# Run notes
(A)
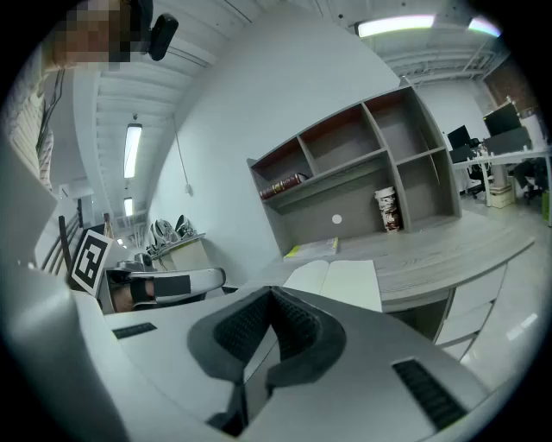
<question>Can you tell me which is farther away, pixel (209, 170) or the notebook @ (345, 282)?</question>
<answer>Pixel (209, 170)</answer>
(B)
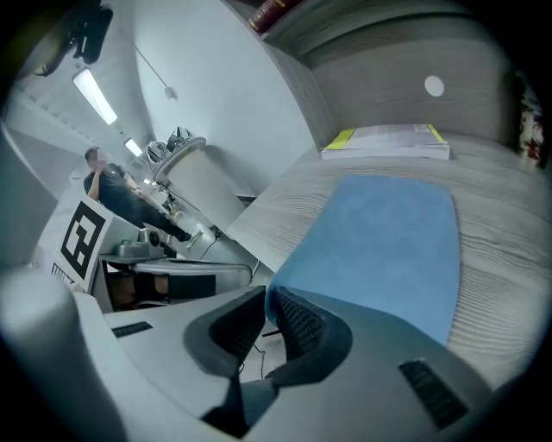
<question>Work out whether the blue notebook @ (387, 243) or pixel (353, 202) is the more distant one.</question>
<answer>Pixel (353, 202)</answer>
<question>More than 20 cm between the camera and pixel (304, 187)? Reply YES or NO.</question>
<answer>YES</answer>
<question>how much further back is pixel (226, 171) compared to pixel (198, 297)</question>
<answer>Around 106.0 cm</answer>
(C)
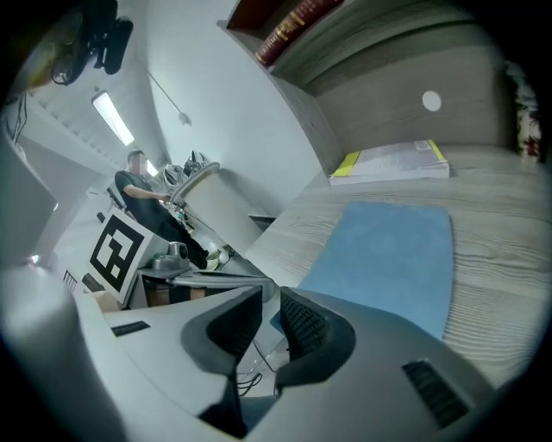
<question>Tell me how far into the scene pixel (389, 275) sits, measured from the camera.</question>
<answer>Around 10.6 cm</answer>
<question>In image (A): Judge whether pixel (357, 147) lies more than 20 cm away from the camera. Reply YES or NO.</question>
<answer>YES</answer>
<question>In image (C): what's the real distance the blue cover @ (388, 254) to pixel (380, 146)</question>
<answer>Around 35.5 cm</answer>
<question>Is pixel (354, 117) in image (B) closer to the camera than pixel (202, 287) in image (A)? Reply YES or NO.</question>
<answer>NO</answer>
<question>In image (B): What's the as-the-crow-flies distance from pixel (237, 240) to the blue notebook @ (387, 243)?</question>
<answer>Around 22.6 cm</answer>
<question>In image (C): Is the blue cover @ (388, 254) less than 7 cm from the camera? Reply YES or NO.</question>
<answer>NO</answer>
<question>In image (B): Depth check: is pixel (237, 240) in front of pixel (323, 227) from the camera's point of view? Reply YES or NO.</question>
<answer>NO</answer>
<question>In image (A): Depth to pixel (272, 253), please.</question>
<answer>Around 93.2 cm</answer>
